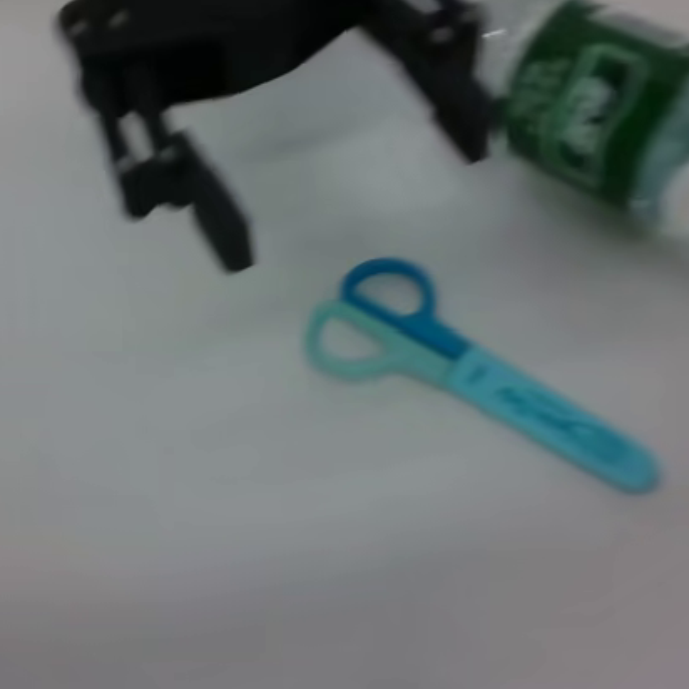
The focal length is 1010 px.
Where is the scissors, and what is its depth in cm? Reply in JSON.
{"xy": [427, 350], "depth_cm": 33.7}
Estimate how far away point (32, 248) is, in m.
0.417
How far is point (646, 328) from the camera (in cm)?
33.3
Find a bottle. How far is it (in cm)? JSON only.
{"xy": [669, 127], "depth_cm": 31.1}
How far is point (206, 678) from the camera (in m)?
0.298
